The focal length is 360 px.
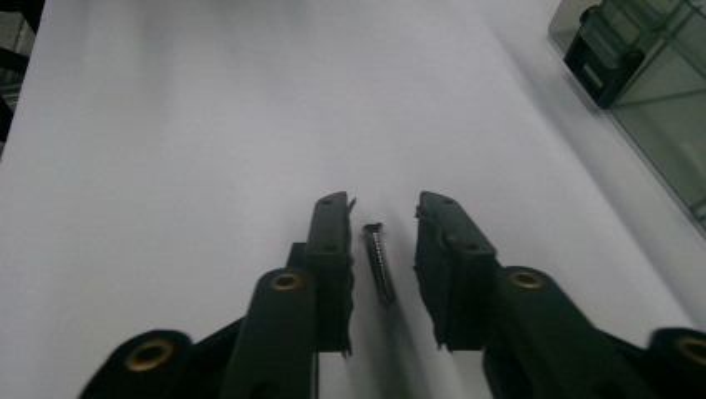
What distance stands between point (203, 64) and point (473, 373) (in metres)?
0.152

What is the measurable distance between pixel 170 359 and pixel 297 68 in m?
0.127

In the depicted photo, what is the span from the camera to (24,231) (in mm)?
115

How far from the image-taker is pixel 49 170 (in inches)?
4.98

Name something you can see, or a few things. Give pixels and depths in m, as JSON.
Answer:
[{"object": "white table", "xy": [190, 140], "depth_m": 0.132}]

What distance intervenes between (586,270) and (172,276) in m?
0.124

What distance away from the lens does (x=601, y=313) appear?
0.332 feet

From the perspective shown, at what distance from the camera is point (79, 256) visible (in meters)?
0.111

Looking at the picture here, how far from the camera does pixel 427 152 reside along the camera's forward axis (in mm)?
130

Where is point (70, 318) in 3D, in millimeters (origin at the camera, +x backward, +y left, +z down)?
(-102, 80, 34)

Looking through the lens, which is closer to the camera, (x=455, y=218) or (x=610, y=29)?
(x=455, y=218)

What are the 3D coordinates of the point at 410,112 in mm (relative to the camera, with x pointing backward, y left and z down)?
(-139, -23, -34)

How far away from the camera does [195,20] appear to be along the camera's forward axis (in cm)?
16.7

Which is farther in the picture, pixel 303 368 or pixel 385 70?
pixel 385 70

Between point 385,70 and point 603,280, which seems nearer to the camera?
point 603,280

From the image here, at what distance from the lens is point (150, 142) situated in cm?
13.2

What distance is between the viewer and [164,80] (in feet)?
0.484

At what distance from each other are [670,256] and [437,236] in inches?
3.29
